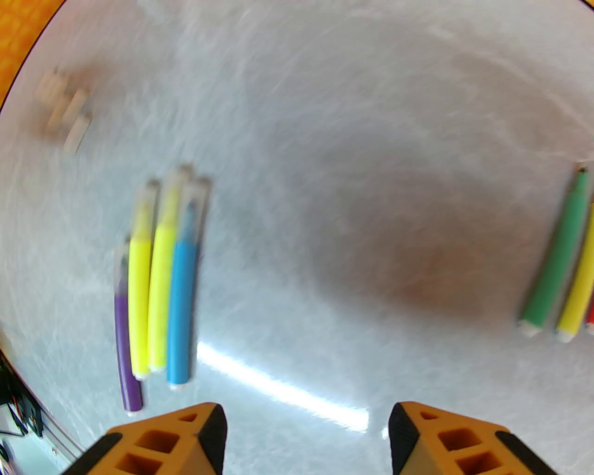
- If a detector's box for the green pen at (543, 304) landed squarely on the blue pen at (192, 200), is the box displaced to the right or left of where it belongs?
1) left
2) right
- 1)
- If the robot exchanged the positions of the blue pen at (192, 200) and the green pen at (543, 304), would the blue pen at (192, 200) appear on the left or right of the green pen at (543, 304)?
1) right
2) left
- 1)
- If the purple pen at (131, 386) slid straight toward the gripper, which way would it move across this image, left or right?
1) right
2) left
- 1)
- Which half of the frame is the better place to drop a tool that must not touch the purple pen at (131, 386), right or left?
1) left
2) right
- 2)
- Scanning the photo from top to bottom, which of the green pen at (543, 304) or the purple pen at (131, 386) would you reach last?
1) the purple pen
2) the green pen
- 1)
